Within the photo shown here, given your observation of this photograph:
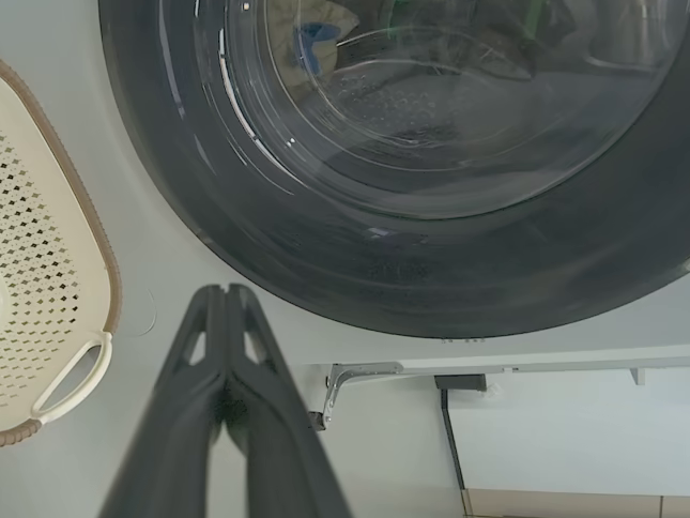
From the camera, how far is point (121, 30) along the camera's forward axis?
0.362 metres

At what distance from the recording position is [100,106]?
0.421 metres

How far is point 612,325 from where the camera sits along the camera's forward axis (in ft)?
1.566

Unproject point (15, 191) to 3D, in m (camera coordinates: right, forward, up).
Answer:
(-0.300, 0.427, 0.061)

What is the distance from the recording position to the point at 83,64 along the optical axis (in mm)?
404

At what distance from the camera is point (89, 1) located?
0.379 m

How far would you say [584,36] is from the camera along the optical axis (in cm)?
38.5

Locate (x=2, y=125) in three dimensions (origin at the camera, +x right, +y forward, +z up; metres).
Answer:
(-0.293, 0.395, 0.115)

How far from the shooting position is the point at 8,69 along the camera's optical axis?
0.375 m

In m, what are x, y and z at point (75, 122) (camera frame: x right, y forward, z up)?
(-0.240, 0.427, 0.123)

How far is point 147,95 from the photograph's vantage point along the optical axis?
387 millimetres

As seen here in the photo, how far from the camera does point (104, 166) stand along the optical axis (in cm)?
44.7
